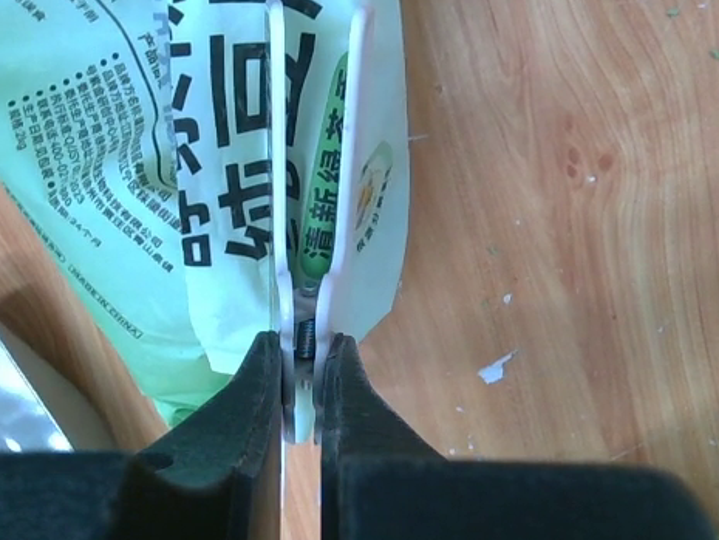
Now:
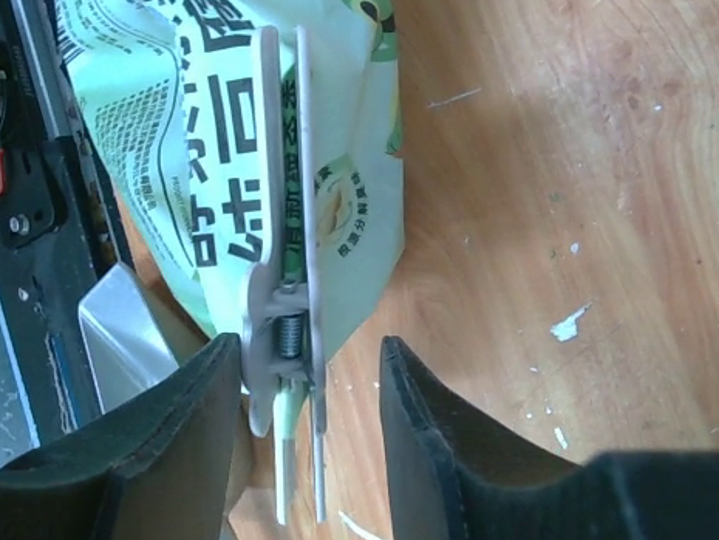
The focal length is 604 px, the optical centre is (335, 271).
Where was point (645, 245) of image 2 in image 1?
[571, 299]
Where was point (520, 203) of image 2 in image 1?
[458, 252]
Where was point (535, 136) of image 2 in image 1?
[478, 190]
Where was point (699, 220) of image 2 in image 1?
[617, 281]
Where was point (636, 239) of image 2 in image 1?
[563, 293]
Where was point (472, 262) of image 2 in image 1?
[404, 305]
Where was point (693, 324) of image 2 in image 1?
[604, 369]
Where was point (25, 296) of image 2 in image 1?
out of view
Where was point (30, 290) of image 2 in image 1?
out of view
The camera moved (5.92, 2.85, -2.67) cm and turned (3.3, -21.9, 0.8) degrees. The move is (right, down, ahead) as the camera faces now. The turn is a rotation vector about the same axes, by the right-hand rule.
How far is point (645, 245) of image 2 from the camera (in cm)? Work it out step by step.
Match in image 1: (571, 299)
Lens distortion: small
Corrected for the turn = (571, 299) rotated by (-3.3, 21.9, -0.8) degrees = (906, 341)
Shift in x = 906 - 645 = 261 px
Pixels from centre = 906 - 335 = 571 px
Depth = (focal length * move right - pixels from centre * move ahead) / shift = (604 * 5.92 - 571 * (-2.67)) / 261 = (3575.68 - (-1524.57)) / 261 = 5100.25 / 261 = 19.5 cm
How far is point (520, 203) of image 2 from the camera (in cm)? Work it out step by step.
Match in image 1: (458, 252)
Lens distortion: small
Corrected for the turn = (458, 252) rotated by (-3.3, 21.9, -0.8) degrees = (733, 283)
Shift in x = 733 - 520 = 213 px
Pixels from centre = 733 - 335 = 398 px
Depth = (focal length * move right - pixels from centre * move ahead) / shift = (604 * 5.92 - 398 * (-2.67)) / 213 = (3575.68 - (-1062.66)) / 213 = 4638.34 / 213 = 21.8 cm
